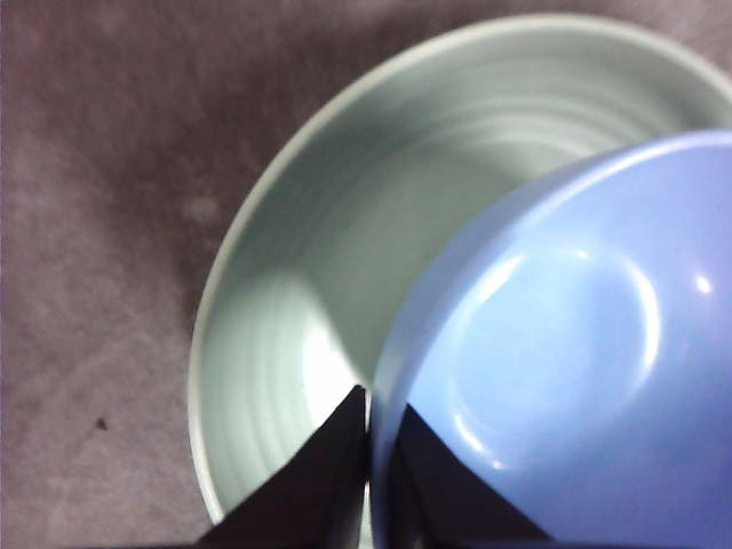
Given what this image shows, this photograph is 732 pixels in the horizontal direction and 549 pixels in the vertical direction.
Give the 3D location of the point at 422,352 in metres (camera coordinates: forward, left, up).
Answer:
(0.091, -0.008, -0.014)

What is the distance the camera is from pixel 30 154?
0.441 feet

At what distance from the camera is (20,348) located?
0.465 feet

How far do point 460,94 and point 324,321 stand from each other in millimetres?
77

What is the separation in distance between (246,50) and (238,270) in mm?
61

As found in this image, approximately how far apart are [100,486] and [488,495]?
128 mm

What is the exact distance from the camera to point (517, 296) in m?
0.165

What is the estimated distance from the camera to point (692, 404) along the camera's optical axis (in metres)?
0.163

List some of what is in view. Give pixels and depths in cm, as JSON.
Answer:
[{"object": "bowl", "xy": [573, 344], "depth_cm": 17.1}, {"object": "plate", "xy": [331, 240], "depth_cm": 14.9}]

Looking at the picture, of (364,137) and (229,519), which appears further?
(364,137)

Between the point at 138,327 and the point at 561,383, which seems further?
the point at 561,383

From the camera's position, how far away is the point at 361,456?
0.335 ft

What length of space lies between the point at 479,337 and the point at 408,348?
0.253ft

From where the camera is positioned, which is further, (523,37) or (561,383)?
(561,383)

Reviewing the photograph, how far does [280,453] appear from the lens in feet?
0.507

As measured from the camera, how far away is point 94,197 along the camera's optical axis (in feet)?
0.458

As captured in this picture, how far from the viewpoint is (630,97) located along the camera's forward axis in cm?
15.7

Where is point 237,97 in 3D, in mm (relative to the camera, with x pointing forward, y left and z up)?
(144, 38, 49)
